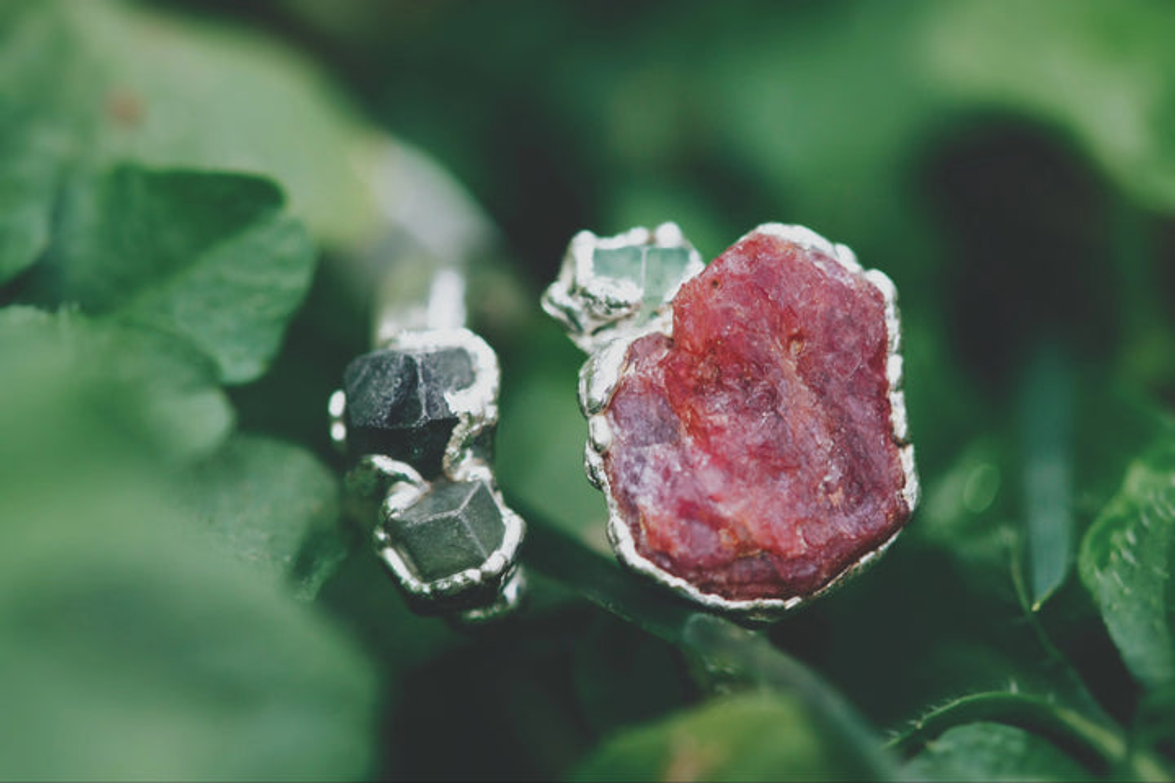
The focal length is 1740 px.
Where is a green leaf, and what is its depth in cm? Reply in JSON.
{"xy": [185, 260], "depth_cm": 9.4}
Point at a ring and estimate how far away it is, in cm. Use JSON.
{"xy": [741, 410], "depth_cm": 8.6}
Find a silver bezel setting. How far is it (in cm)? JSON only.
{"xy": [612, 371], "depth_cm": 8.7}
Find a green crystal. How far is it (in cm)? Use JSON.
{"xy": [449, 529], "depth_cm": 8.6}
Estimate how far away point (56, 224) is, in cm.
9.7
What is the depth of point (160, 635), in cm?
7.2
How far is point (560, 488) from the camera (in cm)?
11.2
